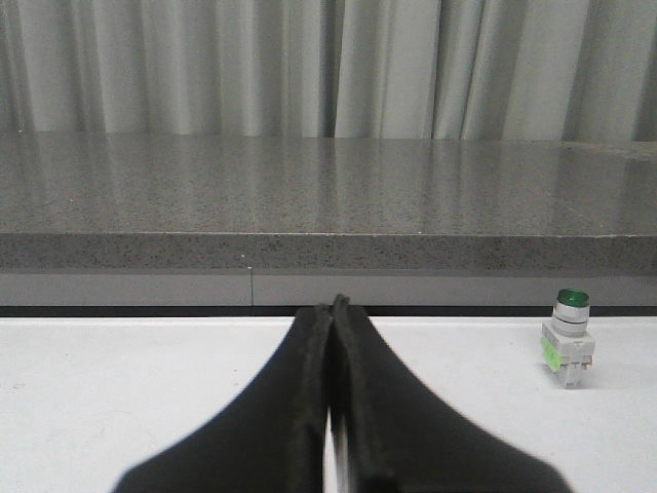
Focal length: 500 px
| point [625, 90] distance to camera | 1.129 m |
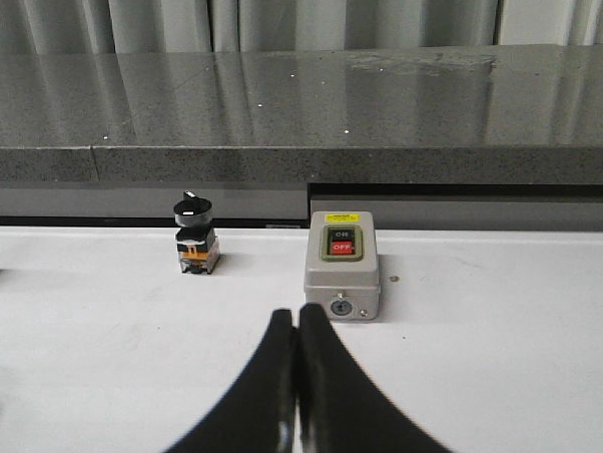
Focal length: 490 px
| point [57, 402] distance to camera | 0.336 m |
